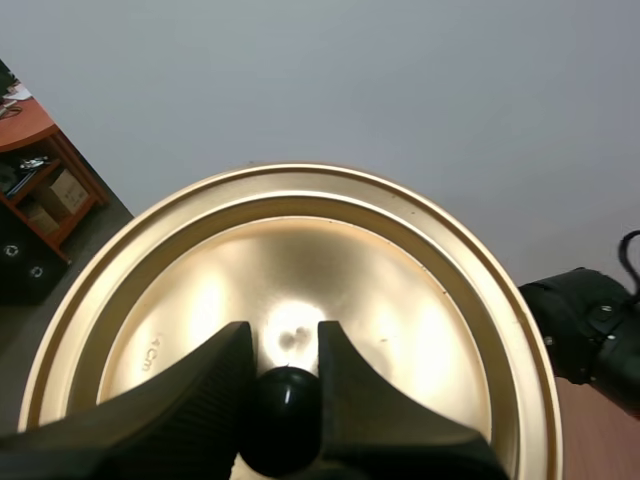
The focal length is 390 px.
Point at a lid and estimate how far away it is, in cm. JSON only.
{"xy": [278, 247], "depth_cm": 15.2}
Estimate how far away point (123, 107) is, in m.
0.430
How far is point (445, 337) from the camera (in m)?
0.136
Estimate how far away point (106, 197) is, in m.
2.498
